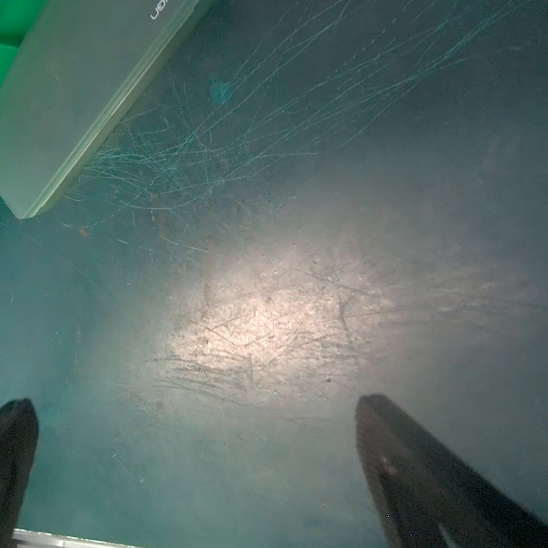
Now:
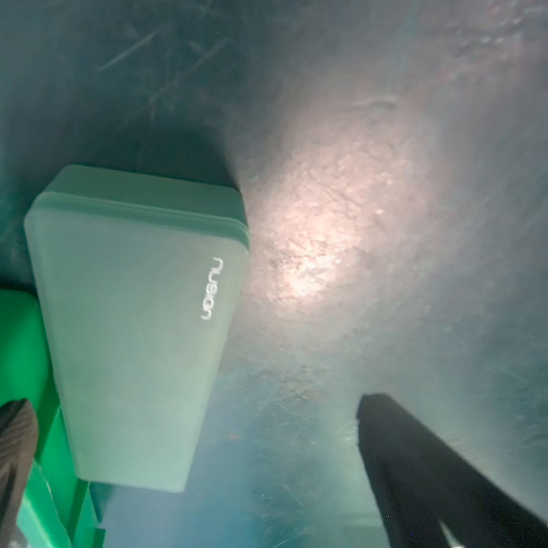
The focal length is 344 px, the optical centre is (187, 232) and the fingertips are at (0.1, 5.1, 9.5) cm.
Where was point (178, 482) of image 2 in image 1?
[29, 208]
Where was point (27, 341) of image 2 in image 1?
out of view
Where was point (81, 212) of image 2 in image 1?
out of view
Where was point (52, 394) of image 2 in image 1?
[20, 36]
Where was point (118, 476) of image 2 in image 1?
out of view
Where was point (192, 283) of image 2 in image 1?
out of view
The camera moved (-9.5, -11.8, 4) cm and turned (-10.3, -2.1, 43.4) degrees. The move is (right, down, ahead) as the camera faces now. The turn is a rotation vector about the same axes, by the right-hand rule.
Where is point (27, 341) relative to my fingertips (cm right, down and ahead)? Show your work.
In image 1: out of view, so can't triangulate
Depth by eye: about 13.3 cm
Right of the camera: about -6.2 cm
Down from the camera: about 4.0 cm
Offset = (right, down, depth) - fingertips = (-6.2, 4.0, 13.3) - (0.1, 5.1, 9.5) = (-6.3, -1.1, 3.8) cm
Between the fingers? no
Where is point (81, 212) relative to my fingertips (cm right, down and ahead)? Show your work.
In image 1: out of view, so can't triangulate
Depth by eye: about 9.8 cm
Right of the camera = (x - centre x) * depth / focal length = (81 - 187) * 9.8 / 344 = -3.0 cm
Down from the camera = (y - centre y) * depth / focal length = (212 - 232) * 9.8 / 344 = -0.6 cm
Offset = (right, down, depth) - fingertips = (-3.0, -0.6, 9.8) - (0.1, 5.1, 9.5) = (-3.1, -5.7, 0.3) cm
Between the fingers? no
